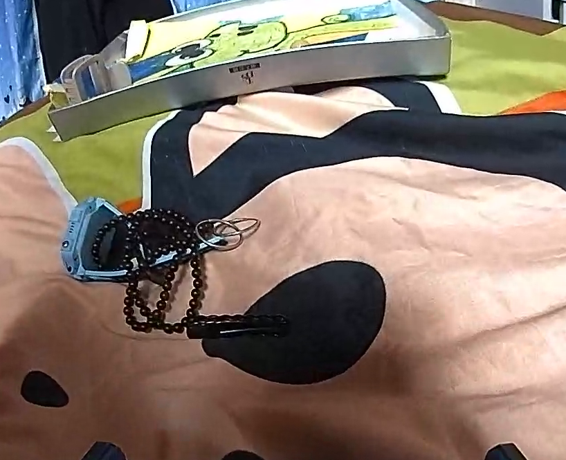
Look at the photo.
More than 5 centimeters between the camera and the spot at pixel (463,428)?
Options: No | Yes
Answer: Yes
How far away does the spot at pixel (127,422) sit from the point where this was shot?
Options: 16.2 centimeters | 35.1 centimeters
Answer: 16.2 centimeters
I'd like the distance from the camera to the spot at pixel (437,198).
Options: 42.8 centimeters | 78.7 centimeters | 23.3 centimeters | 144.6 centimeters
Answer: 23.3 centimeters
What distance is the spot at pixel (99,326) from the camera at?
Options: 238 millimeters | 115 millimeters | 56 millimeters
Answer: 238 millimeters
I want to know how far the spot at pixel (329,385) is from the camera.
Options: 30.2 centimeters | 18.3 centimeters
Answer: 18.3 centimeters
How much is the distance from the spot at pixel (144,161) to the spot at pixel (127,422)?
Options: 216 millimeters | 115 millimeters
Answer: 216 millimeters
